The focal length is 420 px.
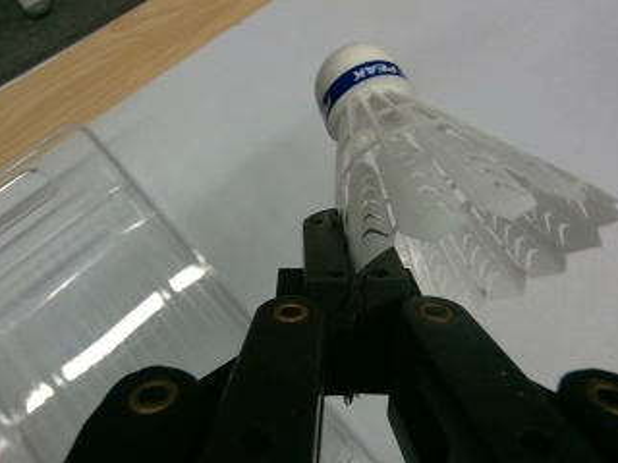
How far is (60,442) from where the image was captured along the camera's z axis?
25.0cm

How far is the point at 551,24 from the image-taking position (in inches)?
14.57

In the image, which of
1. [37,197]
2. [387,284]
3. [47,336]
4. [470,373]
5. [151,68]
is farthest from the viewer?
[151,68]

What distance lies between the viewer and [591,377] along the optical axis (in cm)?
6.2

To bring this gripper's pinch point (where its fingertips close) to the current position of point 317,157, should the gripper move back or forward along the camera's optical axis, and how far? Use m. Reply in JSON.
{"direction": "forward", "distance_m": 0.205}

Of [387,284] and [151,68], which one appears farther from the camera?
[151,68]

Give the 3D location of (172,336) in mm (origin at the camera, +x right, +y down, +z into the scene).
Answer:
(-89, 69, 272)

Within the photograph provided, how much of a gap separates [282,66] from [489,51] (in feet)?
0.58

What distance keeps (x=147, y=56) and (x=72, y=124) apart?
0.300 feet

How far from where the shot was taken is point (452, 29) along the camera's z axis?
14.36 inches

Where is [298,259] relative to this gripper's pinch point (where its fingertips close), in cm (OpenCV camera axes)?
(-1.4, 1.2, 17.5)

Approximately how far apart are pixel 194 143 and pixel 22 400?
0.676ft

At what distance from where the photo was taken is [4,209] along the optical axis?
0.975 feet

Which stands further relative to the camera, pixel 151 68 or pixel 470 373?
pixel 151 68

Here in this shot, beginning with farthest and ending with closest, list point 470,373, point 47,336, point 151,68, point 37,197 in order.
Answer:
point 151,68, point 37,197, point 47,336, point 470,373

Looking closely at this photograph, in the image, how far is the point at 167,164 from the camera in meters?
0.31

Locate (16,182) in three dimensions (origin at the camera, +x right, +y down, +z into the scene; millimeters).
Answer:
(-218, -37, 304)

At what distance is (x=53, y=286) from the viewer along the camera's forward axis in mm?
280

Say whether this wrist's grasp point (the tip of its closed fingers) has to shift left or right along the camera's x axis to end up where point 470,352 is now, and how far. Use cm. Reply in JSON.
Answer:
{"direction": "right", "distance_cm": 1.8}

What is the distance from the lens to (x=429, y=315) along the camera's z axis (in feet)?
0.26

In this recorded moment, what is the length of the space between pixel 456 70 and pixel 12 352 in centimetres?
39.0

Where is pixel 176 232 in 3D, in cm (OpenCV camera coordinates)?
(-9.4, 0.1, 29.5)

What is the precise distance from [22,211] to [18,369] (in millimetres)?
111

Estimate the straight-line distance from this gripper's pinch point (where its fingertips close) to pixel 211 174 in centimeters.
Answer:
21.9

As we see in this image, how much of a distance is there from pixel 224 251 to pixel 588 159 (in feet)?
0.94

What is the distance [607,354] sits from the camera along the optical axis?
279mm

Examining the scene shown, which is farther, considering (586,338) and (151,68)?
(151,68)
